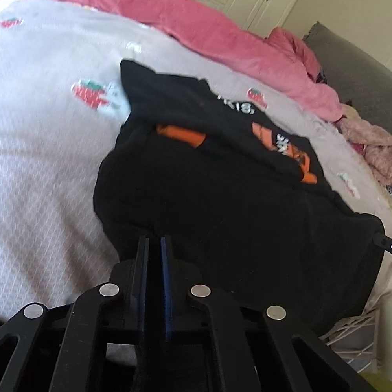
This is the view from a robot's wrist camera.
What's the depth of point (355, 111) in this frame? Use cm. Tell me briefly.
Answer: The depth is 134.0 cm.
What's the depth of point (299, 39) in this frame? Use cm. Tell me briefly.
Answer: The depth is 117.6 cm.
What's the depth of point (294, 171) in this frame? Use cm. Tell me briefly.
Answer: The depth is 35.3 cm.
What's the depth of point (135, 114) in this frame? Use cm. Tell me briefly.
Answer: The depth is 24.2 cm.
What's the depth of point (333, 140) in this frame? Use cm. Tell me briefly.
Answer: The depth is 72.8 cm.
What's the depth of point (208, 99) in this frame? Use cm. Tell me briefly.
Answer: The depth is 38.5 cm.
